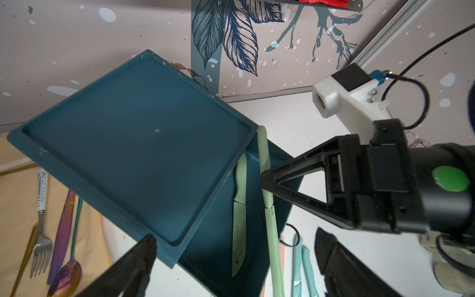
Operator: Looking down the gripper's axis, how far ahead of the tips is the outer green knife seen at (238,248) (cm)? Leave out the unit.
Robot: 7.7
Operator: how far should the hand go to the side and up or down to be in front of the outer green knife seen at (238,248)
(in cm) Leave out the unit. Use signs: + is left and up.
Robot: [-0.3, -12.6]
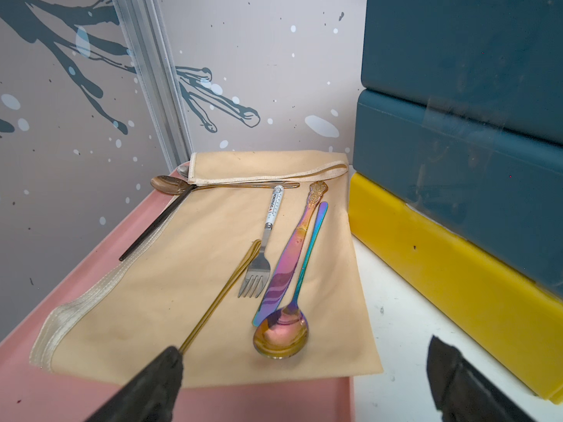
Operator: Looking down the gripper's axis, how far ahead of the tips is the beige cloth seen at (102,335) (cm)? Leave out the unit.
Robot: 7.7
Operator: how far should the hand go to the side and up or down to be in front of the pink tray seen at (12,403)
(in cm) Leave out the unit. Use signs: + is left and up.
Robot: [+19.7, -10.1]
